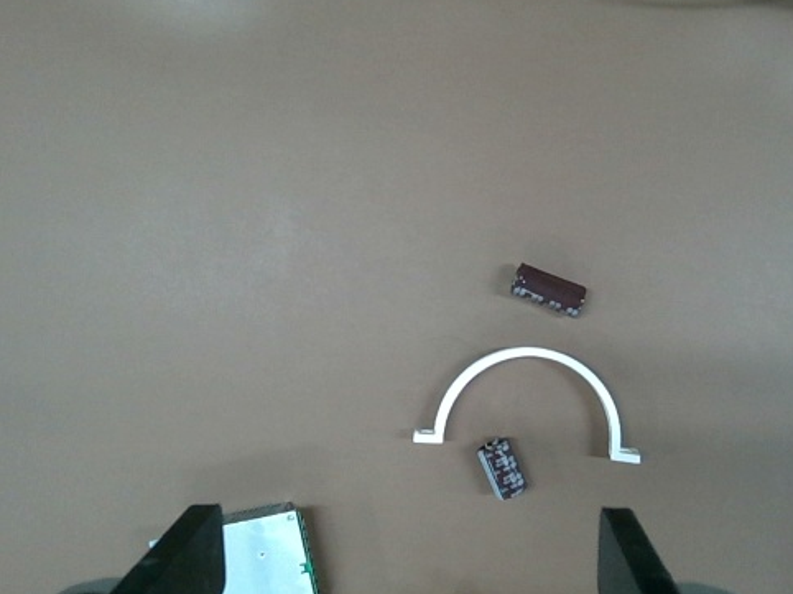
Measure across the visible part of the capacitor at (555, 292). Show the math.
True size ≈ 6.4 cm
Edges: (515, 278), (585, 304)
Apparent size = √((585 − 515)² + (304 − 278)²) = 75 px
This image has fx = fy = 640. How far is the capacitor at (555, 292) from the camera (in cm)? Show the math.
Depth = focal length × true size / apparent size = 640 × 6.4 / 75 = 54.6 cm
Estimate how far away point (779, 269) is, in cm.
57.6
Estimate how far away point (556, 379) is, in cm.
57.7
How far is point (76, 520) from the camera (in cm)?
57.7
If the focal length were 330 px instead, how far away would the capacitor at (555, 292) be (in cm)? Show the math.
Depth = focal length × true size / apparent size = 330 × 6.4 / 75 = 28.2 cm
